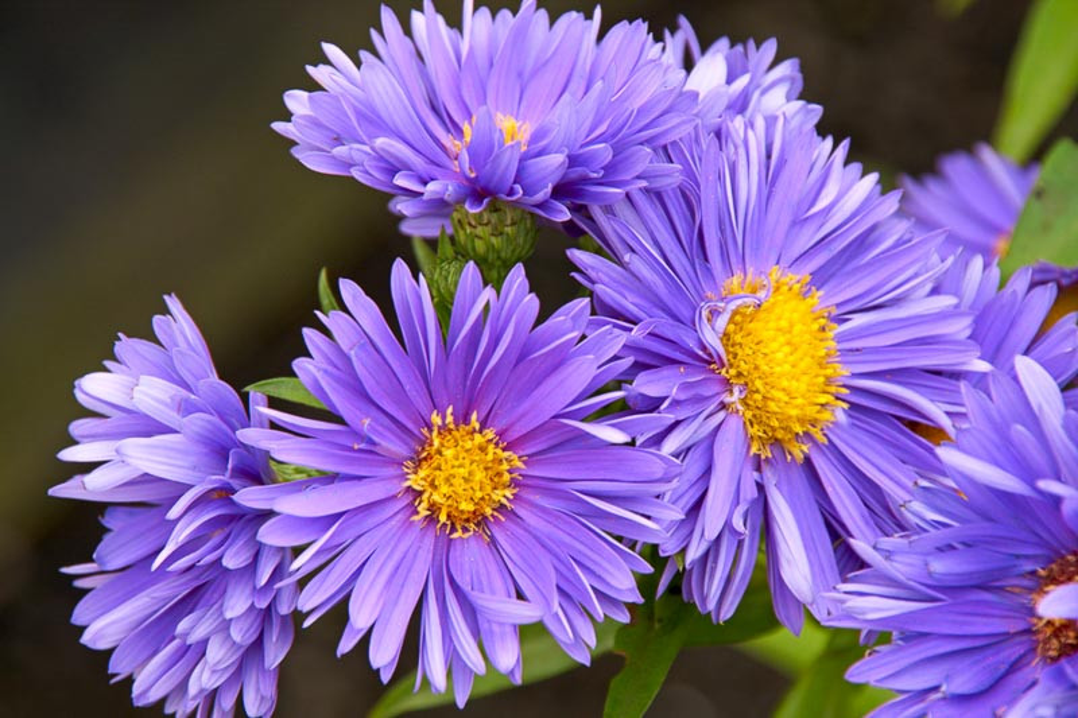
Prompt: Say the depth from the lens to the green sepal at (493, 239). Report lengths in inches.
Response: 5.3

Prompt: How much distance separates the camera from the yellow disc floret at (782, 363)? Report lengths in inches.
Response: 5.3

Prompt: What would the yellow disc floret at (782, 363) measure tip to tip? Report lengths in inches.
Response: 0.6

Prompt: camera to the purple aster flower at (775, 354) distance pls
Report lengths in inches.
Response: 5.3

